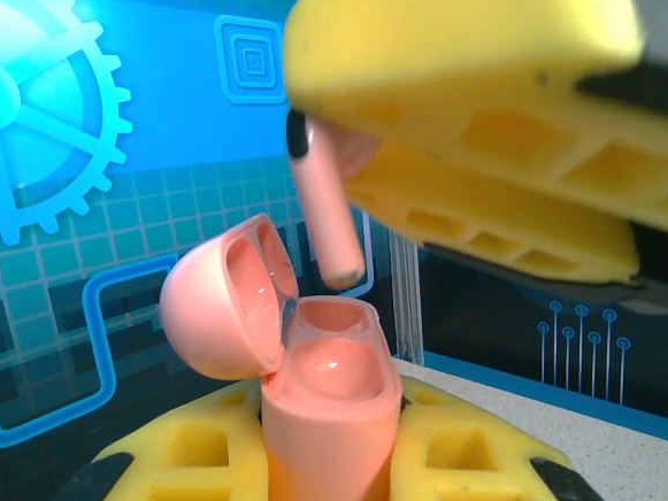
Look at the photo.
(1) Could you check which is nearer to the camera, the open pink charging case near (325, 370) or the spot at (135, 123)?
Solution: the open pink charging case near (325, 370)
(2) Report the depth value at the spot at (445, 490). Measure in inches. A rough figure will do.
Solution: about 2 in
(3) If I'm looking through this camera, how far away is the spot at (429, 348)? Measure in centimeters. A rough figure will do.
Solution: about 89 cm
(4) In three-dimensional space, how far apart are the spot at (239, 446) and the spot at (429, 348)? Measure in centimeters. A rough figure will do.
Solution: about 87 cm
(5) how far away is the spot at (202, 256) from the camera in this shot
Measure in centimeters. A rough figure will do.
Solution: about 6 cm
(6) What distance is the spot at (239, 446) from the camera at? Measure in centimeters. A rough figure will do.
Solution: about 6 cm
